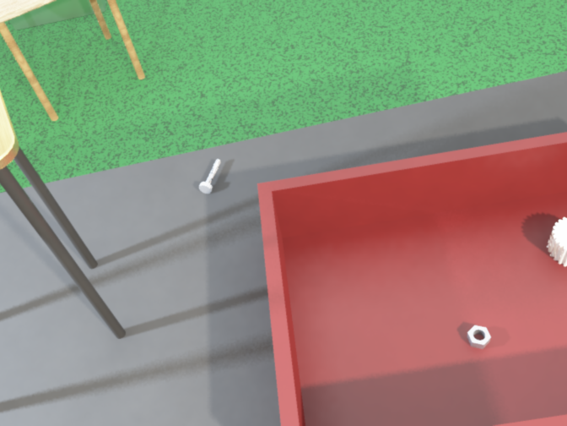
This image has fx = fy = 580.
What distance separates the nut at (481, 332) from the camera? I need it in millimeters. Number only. 492
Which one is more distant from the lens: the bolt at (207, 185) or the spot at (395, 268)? bolt at (207, 185)
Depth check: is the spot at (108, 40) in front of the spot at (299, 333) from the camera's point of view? no
